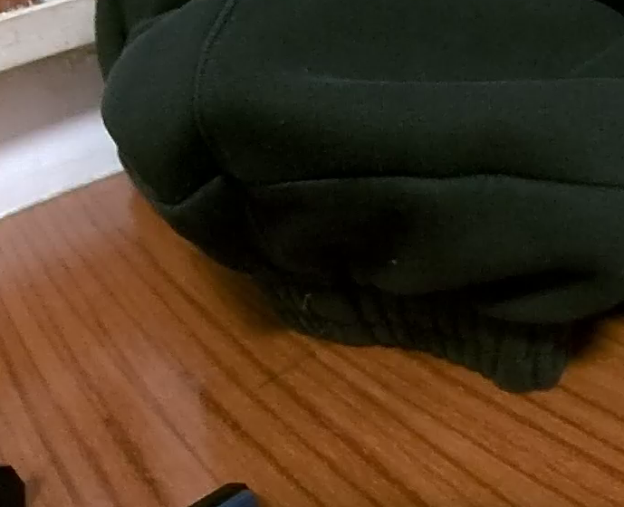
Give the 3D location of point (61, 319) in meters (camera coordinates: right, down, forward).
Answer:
(-0.106, 0.024, 0.268)

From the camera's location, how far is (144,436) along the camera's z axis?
0.195 metres

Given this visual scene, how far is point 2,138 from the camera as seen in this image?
1.245ft

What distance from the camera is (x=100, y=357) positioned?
0.238 m

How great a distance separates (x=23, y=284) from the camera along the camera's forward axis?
0.303 metres

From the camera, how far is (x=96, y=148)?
1.371ft

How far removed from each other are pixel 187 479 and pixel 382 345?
0.253 feet

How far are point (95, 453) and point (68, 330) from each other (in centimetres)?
7.9

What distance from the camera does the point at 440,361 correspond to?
205 mm

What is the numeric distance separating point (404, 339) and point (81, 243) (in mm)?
193

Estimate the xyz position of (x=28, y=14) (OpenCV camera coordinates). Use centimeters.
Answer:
(-17.4, -14.3, 35.8)

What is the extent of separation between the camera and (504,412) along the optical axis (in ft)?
0.590

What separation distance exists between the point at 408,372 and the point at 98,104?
0.299 meters

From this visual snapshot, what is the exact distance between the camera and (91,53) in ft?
1.307

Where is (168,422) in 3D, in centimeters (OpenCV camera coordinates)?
(-4.6, 5.0, 19.9)

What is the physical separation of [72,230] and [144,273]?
0.086 metres

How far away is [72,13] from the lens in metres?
0.377
